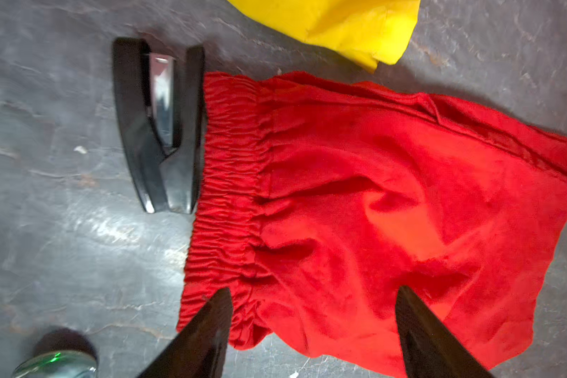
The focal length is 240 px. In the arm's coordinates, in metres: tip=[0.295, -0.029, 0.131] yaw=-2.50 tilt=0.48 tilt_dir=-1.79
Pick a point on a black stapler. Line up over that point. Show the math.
Black stapler: at (158, 100)
Going straight down, the gripper lands at: (270, 226)
Offset right in the picture: about -0.062 m
Offset up in the picture: about 0.077 m
Picture right, in the arm's axes = (cos(yaw), sin(yaw)) = (cos(-2.50), sin(-2.50)) = (-0.801, -0.598)
Picture up, in the arm's axes = (-sin(yaw), cos(yaw)) = (0.598, -0.801)
Move = offset right * picture right + offset up * picture up = -0.062 * (-0.801, -0.598) + 0.077 * (0.598, -0.801) = (0.096, -0.025) m
New position = tip + move = (0.295, -0.029) + (0.096, -0.025) = (0.391, -0.054) m
Length of the move = sqrt(0.096^2 + (-0.025)^2) = 0.099 m
Lined up before the move (within 0.02 m)? 0.099 >= 0.02, so no
